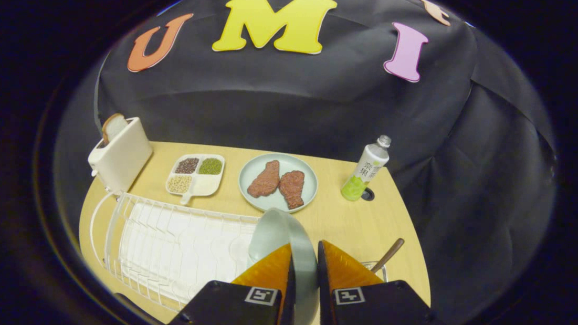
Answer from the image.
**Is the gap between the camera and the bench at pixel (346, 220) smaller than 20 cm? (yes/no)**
No

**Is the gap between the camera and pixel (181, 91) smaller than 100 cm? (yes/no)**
Yes

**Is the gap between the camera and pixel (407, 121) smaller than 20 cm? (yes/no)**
No

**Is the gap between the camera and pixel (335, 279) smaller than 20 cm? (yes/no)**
Yes

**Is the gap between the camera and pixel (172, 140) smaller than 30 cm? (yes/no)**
No

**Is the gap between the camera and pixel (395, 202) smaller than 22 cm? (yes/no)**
No

